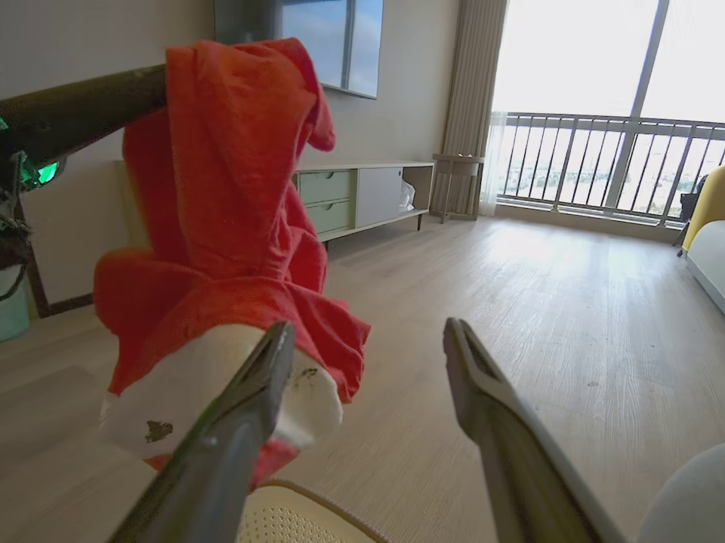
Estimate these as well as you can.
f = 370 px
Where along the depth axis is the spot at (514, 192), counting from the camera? That's 3.331 m.
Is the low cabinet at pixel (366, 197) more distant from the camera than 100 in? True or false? False
